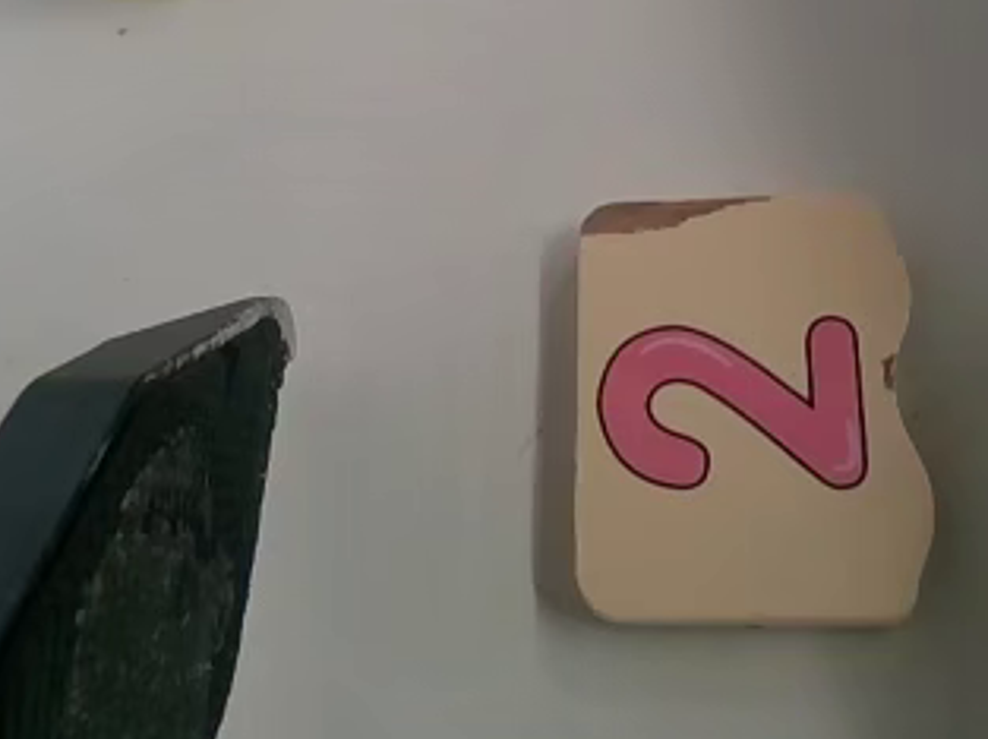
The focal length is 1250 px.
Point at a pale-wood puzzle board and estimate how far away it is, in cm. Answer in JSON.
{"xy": [752, 487], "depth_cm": 9.9}
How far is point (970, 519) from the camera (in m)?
0.103
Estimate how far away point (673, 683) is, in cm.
9.9
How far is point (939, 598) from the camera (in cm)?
10.0
